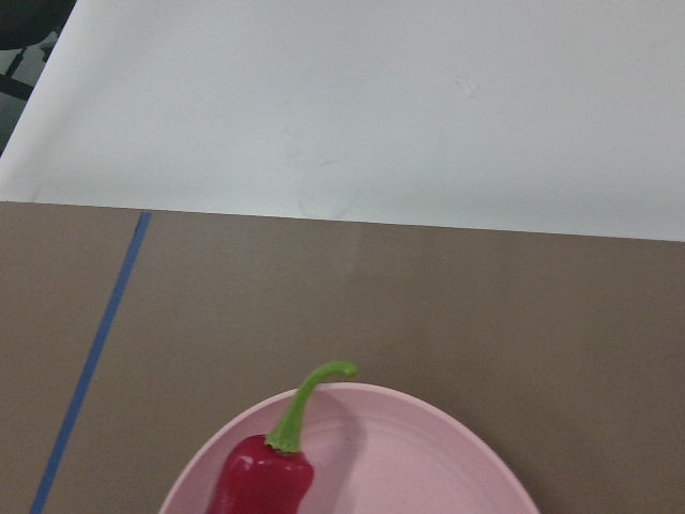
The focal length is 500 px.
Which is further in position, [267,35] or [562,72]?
[267,35]

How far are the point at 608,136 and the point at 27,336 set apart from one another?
0.458m

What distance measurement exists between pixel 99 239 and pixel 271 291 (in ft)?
0.535

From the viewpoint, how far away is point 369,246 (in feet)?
0.972

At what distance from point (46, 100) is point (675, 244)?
2.347ft

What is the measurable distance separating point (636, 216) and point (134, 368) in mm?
353

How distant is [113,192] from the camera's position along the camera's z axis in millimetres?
538

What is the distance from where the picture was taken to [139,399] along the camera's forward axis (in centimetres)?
31.8

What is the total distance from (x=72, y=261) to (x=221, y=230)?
0.134 m

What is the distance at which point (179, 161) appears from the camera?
20.42 inches

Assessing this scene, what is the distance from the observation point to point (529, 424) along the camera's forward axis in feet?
0.768

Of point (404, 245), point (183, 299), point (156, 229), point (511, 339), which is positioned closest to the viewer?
point (511, 339)

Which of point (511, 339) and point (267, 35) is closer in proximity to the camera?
point (511, 339)

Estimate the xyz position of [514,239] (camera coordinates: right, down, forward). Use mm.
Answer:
(92, -11, 267)

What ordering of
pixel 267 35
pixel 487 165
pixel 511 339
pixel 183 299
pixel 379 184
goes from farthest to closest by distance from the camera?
pixel 267 35, pixel 379 184, pixel 487 165, pixel 183 299, pixel 511 339

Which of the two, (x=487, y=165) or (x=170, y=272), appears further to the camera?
(x=487, y=165)

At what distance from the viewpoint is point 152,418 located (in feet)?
1.017

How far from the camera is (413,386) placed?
0.260m

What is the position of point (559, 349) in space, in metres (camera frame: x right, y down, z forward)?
(0.105, 0.044, 0.241)

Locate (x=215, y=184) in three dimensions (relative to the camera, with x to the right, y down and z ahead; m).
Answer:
(-0.125, -0.073, 0.488)

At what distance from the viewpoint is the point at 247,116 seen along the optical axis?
507mm

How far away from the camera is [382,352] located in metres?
0.271

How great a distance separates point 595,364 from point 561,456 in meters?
0.045
